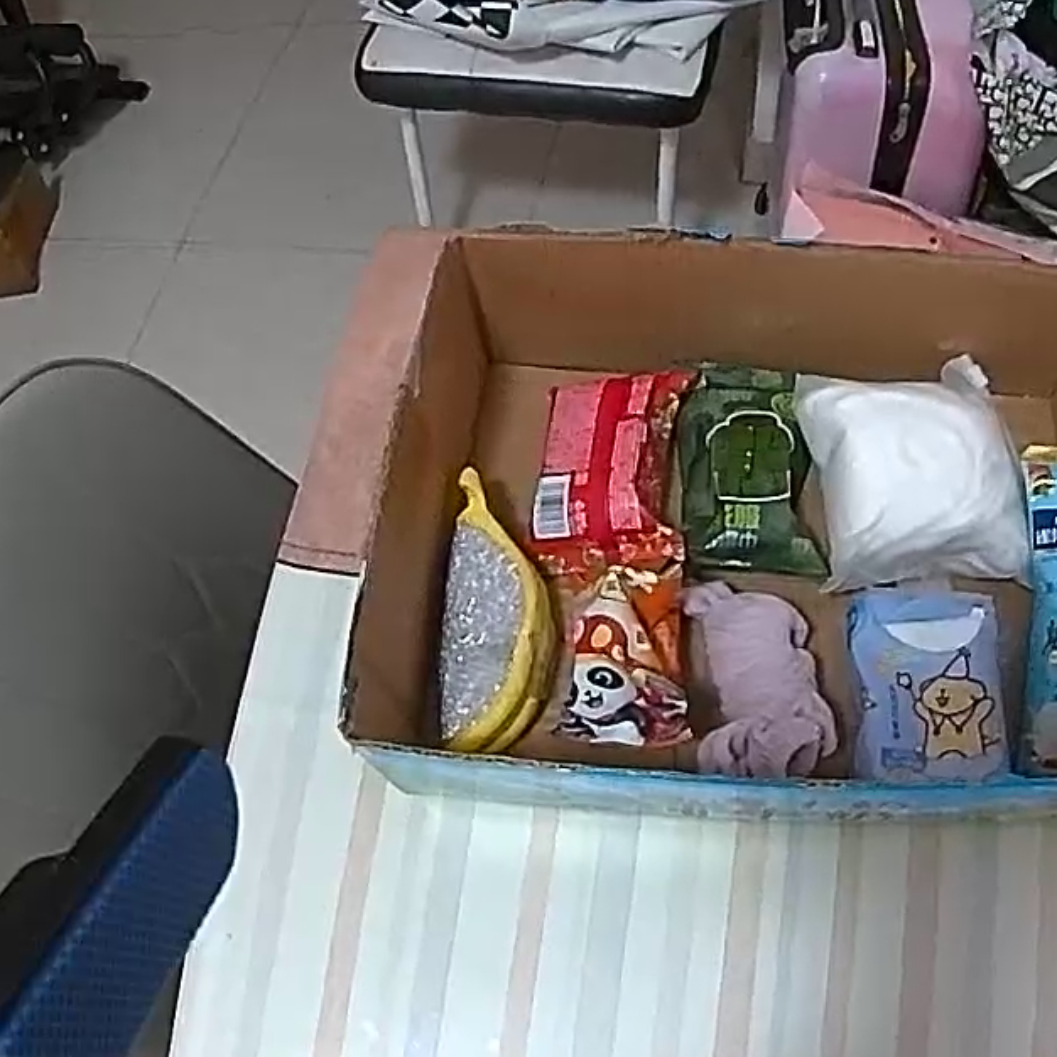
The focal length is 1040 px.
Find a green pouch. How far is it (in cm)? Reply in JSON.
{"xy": [747, 468], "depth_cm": 48.5}
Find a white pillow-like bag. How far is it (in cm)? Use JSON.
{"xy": [907, 477], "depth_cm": 45.4}
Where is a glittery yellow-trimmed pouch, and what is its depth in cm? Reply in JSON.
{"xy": [488, 628], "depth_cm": 44.0}
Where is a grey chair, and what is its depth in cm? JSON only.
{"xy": [88, 595], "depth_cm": 45.0}
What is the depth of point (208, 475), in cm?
55.3
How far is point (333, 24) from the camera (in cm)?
186.2
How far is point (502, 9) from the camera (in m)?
1.104
